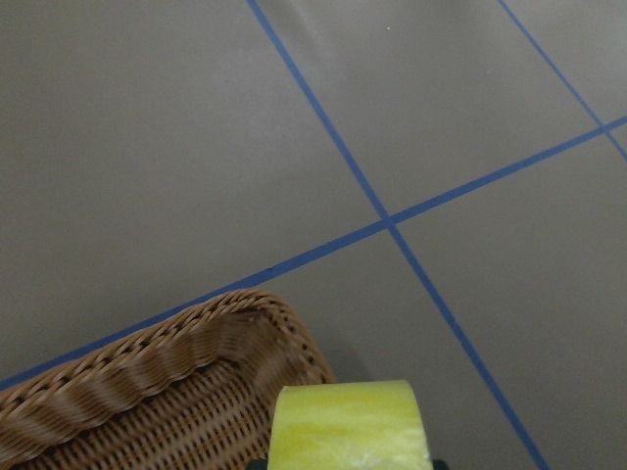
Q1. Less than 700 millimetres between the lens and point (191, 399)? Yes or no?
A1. yes

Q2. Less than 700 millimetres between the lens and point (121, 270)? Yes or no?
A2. yes

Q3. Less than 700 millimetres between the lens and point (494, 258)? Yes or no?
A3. yes

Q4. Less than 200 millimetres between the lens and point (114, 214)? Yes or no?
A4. no

